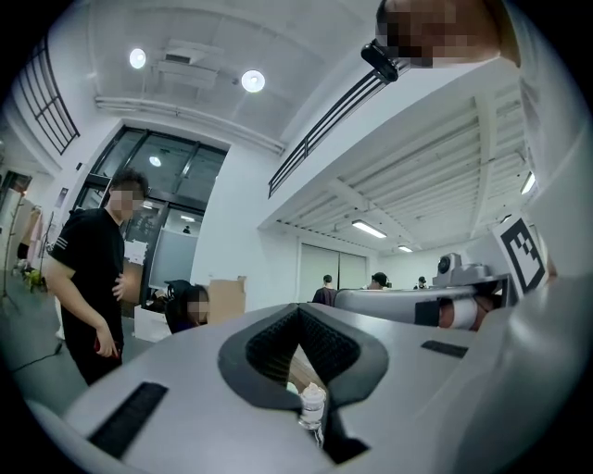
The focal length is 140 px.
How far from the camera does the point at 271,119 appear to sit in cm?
294.2

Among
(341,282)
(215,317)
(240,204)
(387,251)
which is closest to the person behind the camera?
(215,317)

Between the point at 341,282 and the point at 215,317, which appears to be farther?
the point at 341,282

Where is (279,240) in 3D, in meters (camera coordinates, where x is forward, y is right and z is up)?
(3.343, -0.403, -0.095)

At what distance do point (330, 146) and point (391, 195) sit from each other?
4.636 feet

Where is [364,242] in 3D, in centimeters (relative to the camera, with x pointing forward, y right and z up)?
(454.2, 237.0, -20.1)

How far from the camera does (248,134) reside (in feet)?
10.245

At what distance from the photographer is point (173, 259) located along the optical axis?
2.245 m

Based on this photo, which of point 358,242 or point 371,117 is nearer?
point 371,117

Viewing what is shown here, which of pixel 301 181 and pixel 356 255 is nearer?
pixel 301 181

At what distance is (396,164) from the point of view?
142.3 centimetres

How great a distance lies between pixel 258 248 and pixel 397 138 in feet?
9.787

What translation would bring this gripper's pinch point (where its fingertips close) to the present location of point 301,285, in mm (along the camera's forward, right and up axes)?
(3413, 137, -1237)

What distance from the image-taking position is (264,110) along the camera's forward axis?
2.717 metres

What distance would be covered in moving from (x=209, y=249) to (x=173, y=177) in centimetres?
205.8

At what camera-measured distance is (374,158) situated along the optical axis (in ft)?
4.674

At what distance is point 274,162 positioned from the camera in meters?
3.740

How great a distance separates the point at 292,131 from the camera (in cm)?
321.3

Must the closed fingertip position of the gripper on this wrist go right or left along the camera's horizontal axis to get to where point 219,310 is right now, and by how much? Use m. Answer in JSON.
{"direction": "left", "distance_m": 1.440}

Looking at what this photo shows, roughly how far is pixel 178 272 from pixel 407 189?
434.3 centimetres

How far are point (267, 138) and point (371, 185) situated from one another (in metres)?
2.988

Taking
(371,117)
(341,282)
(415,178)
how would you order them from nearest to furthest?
(371,117) → (415,178) → (341,282)

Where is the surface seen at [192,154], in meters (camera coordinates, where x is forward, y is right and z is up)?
(2.828, -2.697, 2.144)

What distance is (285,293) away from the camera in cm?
313.9

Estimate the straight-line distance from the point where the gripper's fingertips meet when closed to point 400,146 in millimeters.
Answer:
1905

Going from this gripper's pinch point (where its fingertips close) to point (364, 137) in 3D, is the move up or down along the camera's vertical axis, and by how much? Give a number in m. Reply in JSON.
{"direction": "up", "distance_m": 0.897}

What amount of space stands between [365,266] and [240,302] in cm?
478.9
